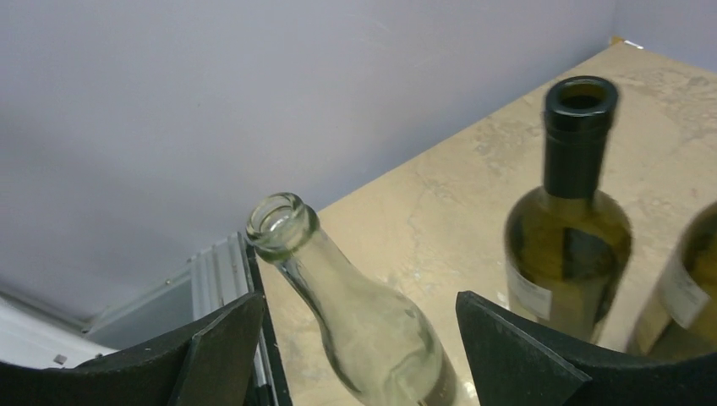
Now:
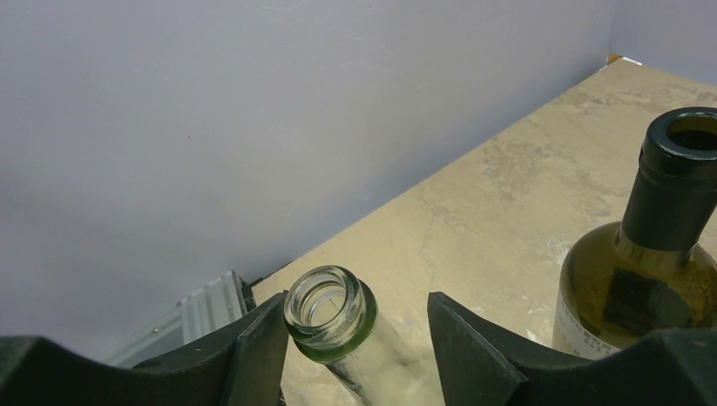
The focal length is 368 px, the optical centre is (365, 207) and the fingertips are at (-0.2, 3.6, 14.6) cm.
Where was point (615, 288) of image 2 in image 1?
[541, 236]
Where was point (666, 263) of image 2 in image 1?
[577, 210]
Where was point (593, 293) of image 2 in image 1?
[525, 244]
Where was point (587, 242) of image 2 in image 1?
[521, 200]
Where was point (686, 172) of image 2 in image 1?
[574, 127]
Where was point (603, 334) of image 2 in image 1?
[537, 280]
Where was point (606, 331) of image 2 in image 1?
[539, 276]
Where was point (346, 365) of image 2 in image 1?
[294, 268]
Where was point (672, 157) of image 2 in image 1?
[557, 117]
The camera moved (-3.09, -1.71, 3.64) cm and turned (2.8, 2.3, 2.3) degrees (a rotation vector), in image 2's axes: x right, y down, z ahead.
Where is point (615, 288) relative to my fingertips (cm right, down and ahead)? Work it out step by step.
Same point in image 1: (541, 236)
Lens distortion: small
Corrected for the turn = (541, 236) rotated by (-2.8, -2.3, -2.3) degrees = (525, 247)
Shift in x = 525 - 615 = -90 px
Pixels from centre = 525 - 365 = 160 px
Depth = (focal length * move right - pixels from centre * move ahead) / shift = (368 * (-3.09) - 160 * 3.64) / (-90) = (-1137.12 - 582.4) / (-90) = -1719.52 / (-90) = 19.1 cm
Right of the camera ~ 13.2 cm
Down from the camera ~ 4.2 cm
Offset = (right, down, depth) - fingertips = (13.2, 4.2, 19.1) - (-0.2, 3.6, 14.6) = (13.4, 0.6, 4.5) cm
Between the fingers? no
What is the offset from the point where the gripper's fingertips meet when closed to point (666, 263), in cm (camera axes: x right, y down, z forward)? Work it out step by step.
Same point in image 1: (577, 210)
Lens distortion: small
Corrected for the turn = (577, 210) rotated by (-2.8, -2.3, -2.3) degrees = (558, 220)
Shift in x = 558 - 666 = -108 px
Pixels from centre = 558 - 365 = 193 px
Depth = (focal length * move right - pixels from centre * move ahead) / shift = (368 * (-3.09) - 193 * 3.64) / (-108) = (-1137.12 - 702.52) / (-108) = -1839.64 / (-108) = 17.0 cm
Right of the camera ~ 14.1 cm
Down from the camera ~ 2.6 cm
Offset = (right, down, depth) - fingertips = (14.1, 2.6, 17.0) - (-0.2, 3.6, 14.6) = (14.3, -1.0, 2.4) cm
Between the fingers? no
